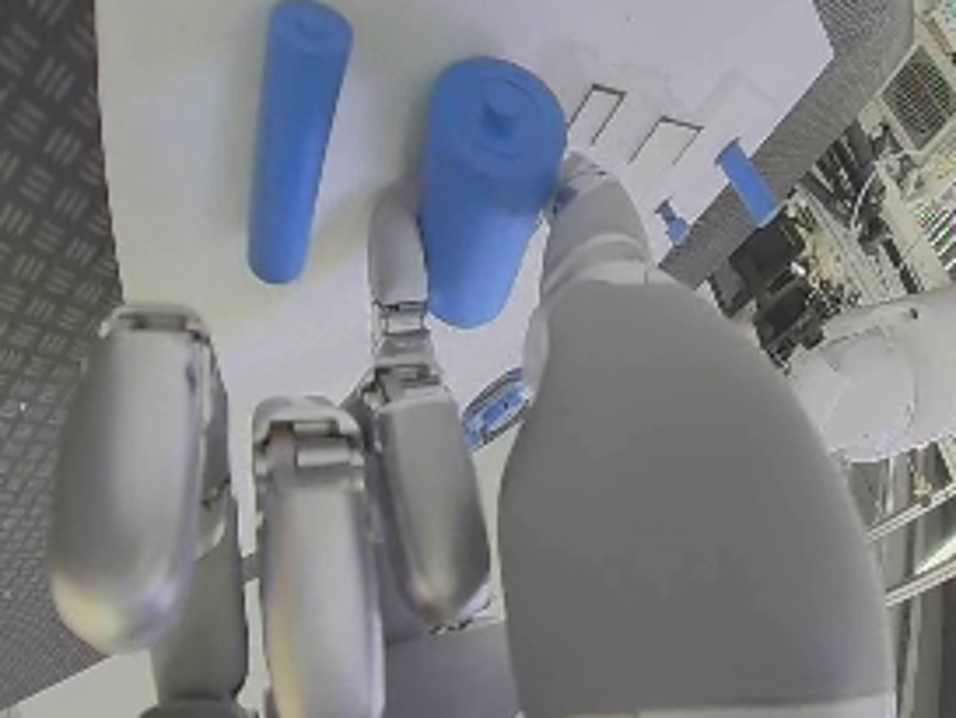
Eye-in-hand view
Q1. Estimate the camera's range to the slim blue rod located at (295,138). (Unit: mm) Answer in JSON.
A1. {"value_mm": 77}

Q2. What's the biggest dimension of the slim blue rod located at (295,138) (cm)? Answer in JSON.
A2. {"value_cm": 4.9}

